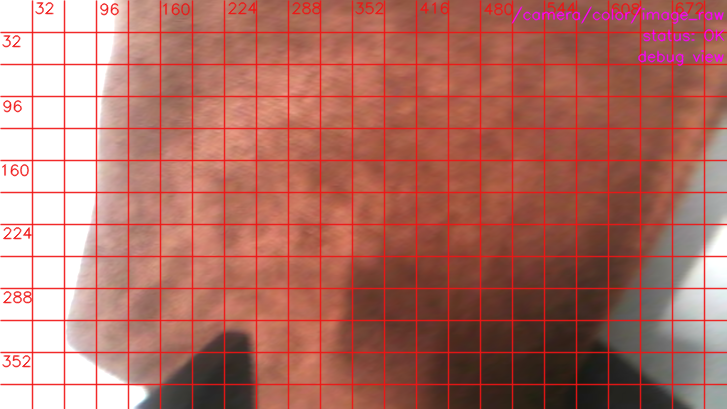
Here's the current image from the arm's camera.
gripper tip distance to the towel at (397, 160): 4 cm
